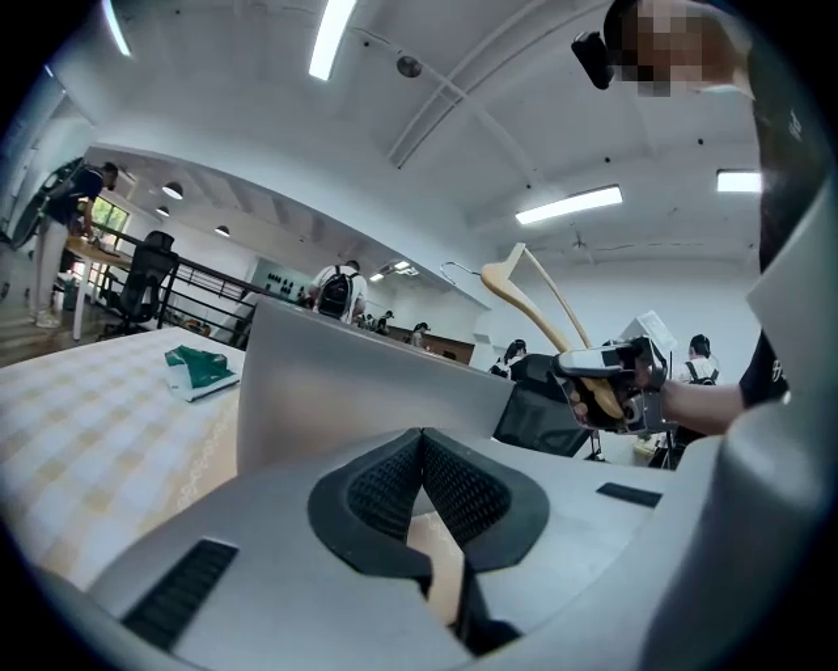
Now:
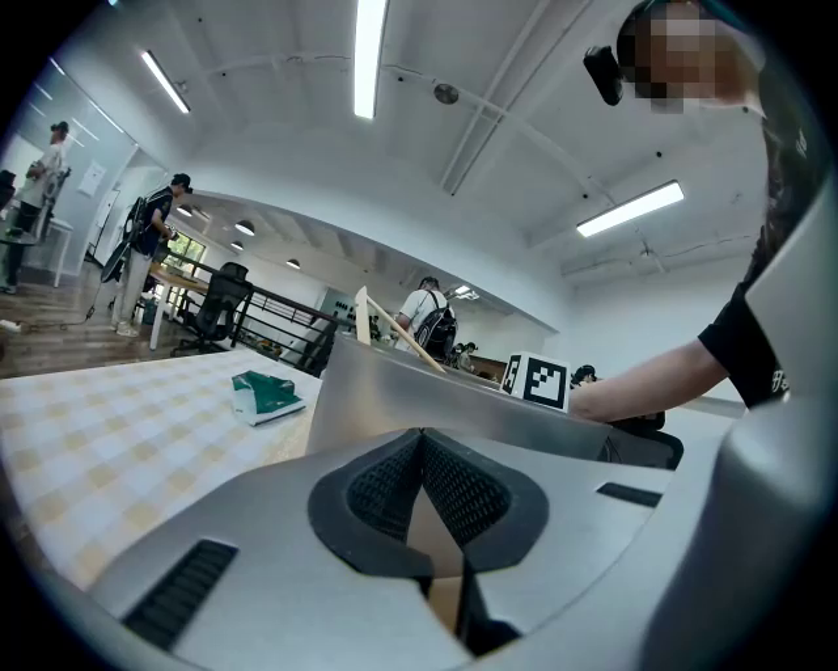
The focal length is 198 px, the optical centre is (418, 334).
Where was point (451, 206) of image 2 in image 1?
[396, 179]
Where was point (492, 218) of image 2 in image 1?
[437, 196]
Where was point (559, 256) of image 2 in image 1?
[496, 239]
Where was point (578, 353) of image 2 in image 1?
[507, 329]
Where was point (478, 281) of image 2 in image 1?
[418, 257]
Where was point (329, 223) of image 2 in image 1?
[266, 187]
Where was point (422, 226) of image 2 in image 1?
[364, 197]
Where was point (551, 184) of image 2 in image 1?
[498, 170]
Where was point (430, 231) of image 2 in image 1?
[372, 203]
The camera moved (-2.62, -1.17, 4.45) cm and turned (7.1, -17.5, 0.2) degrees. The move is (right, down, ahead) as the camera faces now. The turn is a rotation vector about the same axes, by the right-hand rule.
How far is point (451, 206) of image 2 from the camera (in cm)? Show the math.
Same point in image 1: (396, 179)
Lens distortion: too large to triangulate
Depth by eye ≈ 303.7 cm
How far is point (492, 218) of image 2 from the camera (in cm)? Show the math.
Same point in image 1: (437, 196)
Lens distortion: too large to triangulate
Depth by eye ≈ 318.5 cm
